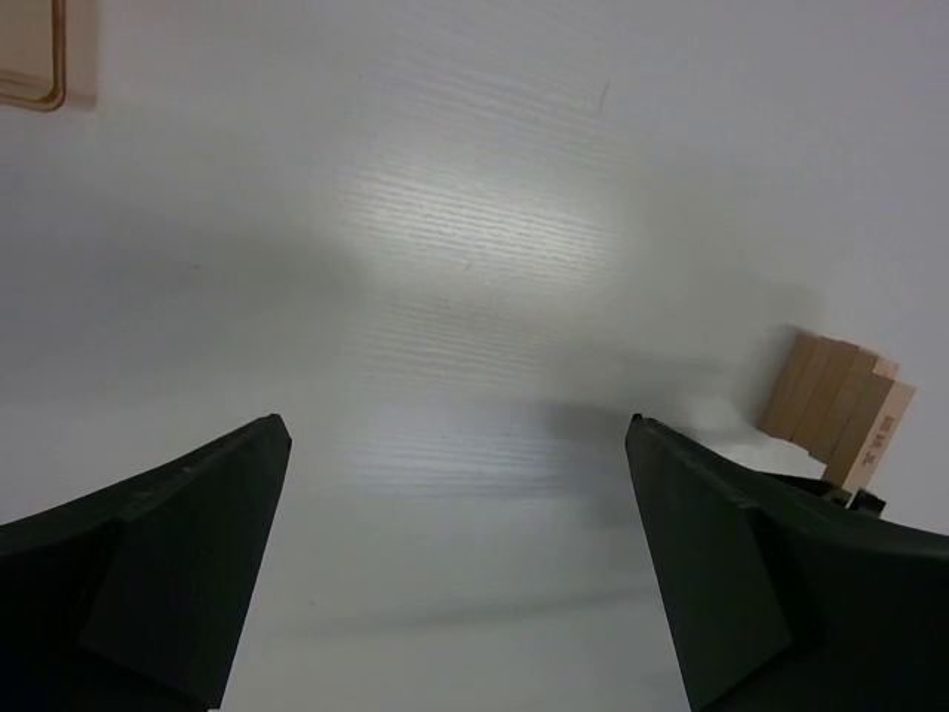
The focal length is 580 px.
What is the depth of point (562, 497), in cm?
36.8
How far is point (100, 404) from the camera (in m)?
0.25
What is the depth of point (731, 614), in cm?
9.0
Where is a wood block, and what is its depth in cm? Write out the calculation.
Position in the image: (884, 396)
Edge pixels: (844, 489), (892, 380)
Size in pixels = √((892 − 844)² + (489 − 380)²) = 119 px
Actual size ≈ 7.3 cm
Distance = focal length × actual size / size in pixels = 580 × 7.3 / 119 = 35.6 cm
